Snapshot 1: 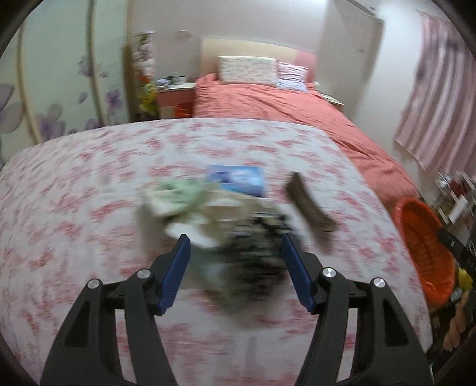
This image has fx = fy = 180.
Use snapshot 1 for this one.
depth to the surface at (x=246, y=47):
162.3 centimetres.
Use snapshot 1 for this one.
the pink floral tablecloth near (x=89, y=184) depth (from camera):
22.5 centimetres.
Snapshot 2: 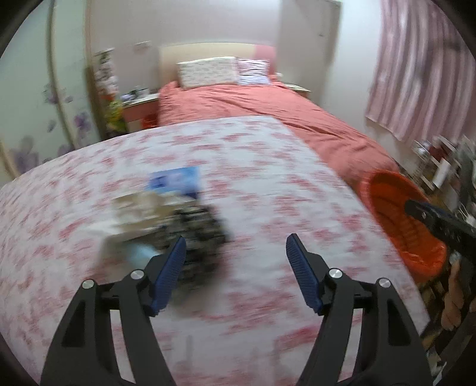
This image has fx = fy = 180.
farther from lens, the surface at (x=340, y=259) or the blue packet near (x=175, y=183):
The blue packet near (x=175, y=183).
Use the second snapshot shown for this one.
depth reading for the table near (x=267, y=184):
26.6 centimetres.
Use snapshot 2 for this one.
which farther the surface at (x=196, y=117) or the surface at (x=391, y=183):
The surface at (x=196, y=117).
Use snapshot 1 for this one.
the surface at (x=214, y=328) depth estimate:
12.7 centimetres.
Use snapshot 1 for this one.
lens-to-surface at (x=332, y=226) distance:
20.7 centimetres.
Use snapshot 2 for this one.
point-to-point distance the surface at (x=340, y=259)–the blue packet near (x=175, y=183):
22.7 centimetres.
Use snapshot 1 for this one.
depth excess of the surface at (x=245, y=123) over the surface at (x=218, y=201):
23.1 centimetres.
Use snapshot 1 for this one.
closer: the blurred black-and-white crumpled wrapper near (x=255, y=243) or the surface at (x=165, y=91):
The blurred black-and-white crumpled wrapper near (x=255, y=243).
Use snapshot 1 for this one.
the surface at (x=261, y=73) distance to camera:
173.6 centimetres.
